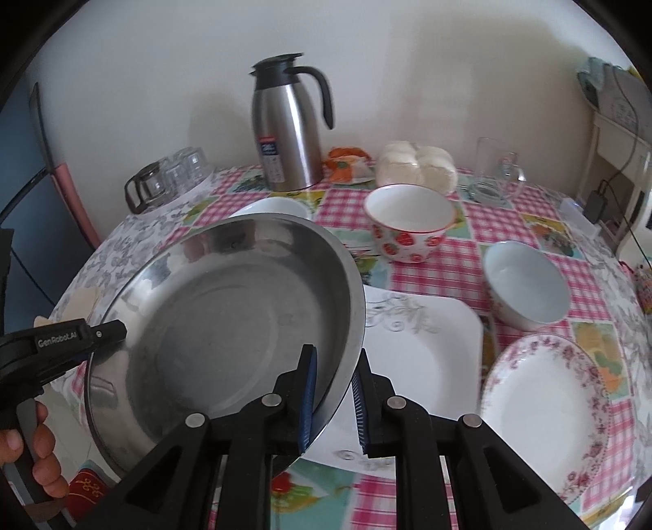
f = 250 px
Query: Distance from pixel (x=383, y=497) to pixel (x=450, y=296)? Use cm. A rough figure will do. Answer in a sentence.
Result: The straight-line distance between pixel (x=450, y=296) and pixel (x=383, y=497) is 22 cm.
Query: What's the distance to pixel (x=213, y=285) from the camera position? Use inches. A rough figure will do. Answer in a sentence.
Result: From the lens, pixel (x=213, y=285) is about 8 in away.
